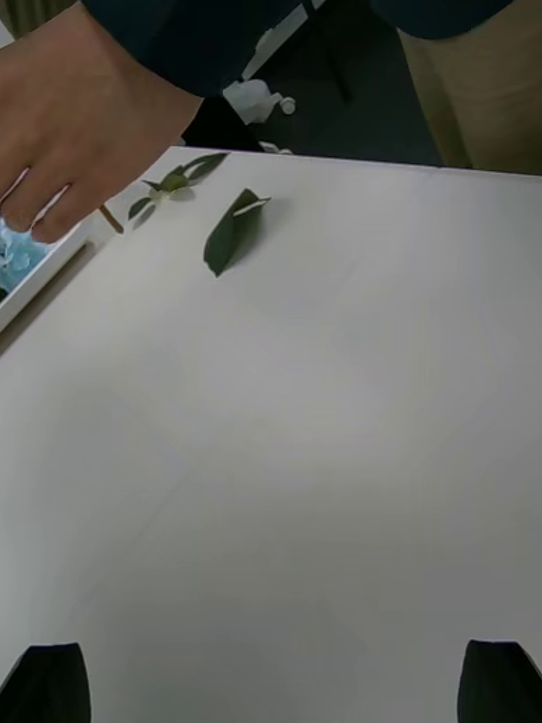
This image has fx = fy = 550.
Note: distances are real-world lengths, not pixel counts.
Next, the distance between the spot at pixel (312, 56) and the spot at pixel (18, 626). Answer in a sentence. It comes to 282.2 cm.
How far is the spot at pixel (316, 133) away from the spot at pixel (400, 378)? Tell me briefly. About 206.4 cm, straight-line.
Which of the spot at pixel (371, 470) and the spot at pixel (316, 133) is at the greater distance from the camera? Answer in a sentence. I'd go with the spot at pixel (316, 133).
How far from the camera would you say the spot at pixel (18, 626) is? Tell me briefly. 44.1 cm.
